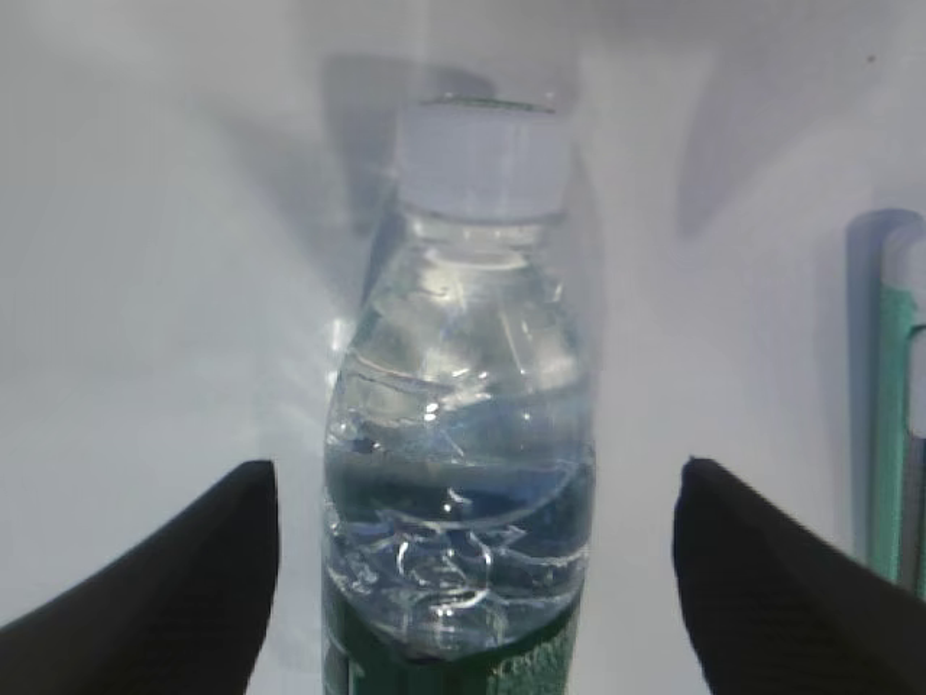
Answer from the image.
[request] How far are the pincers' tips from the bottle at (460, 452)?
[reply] About 1.7 cm from the bottle at (460, 452).
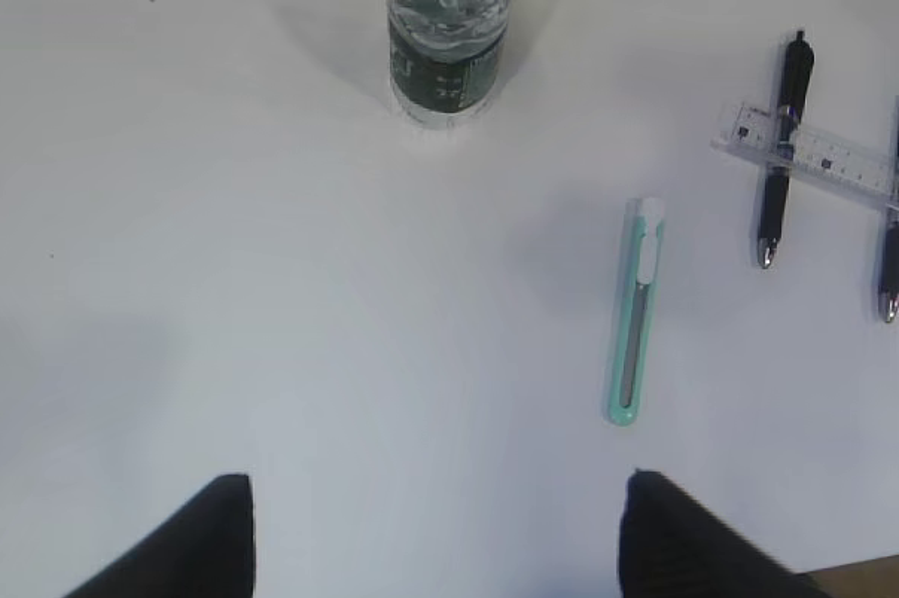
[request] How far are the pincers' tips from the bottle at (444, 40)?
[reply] About 27.2 cm from the bottle at (444, 40).
